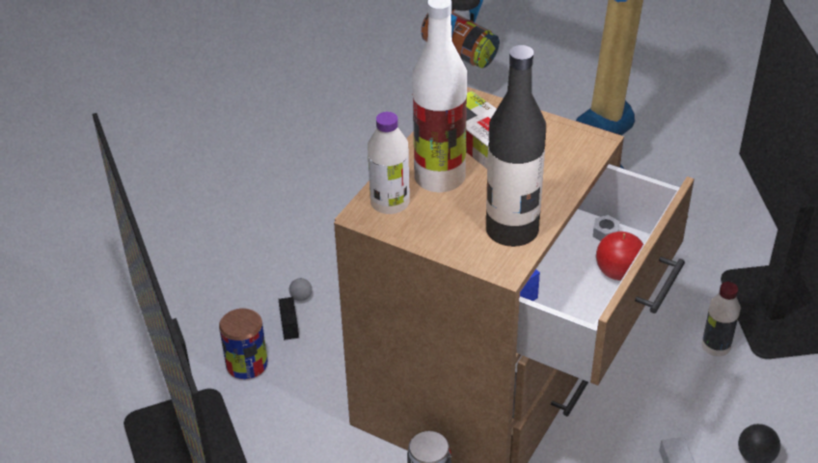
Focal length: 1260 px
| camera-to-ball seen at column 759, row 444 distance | 200 cm |
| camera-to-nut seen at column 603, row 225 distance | 199 cm |
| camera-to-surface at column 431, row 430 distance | 200 cm |
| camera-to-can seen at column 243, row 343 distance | 212 cm |
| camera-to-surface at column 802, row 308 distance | 228 cm |
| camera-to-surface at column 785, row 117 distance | 216 cm |
